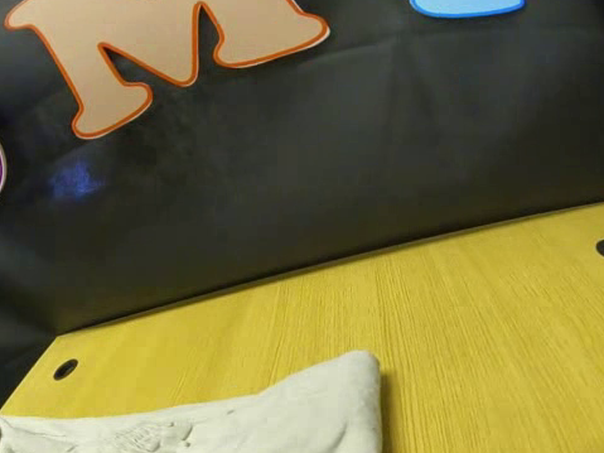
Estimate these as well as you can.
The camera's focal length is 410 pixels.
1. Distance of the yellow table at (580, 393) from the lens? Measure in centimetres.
I'd say 24.2 cm.
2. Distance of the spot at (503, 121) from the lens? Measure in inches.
19.5 in or so.
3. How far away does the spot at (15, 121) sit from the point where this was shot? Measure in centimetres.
The spot at (15, 121) sits about 47.3 cm away.
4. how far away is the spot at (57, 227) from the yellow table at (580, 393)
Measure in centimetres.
About 70.3 cm apart.
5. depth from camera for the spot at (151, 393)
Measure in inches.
About 16.7 in.
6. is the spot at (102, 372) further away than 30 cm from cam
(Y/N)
Y
